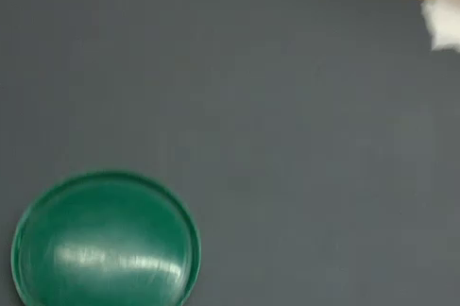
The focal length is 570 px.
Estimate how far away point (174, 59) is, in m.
0.346
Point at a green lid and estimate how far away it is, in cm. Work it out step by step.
Position in the image: (106, 255)
Endpoints: (11, 258), (199, 258)
Size in pixels = 199 − 11 = 188 px
True size ≈ 8.7 cm
Distance = focal length × true size ÷ size in pixels = 570 × 8.7 ÷ 188 = 26.4 cm
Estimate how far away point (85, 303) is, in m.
0.269
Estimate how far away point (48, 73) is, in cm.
32.1
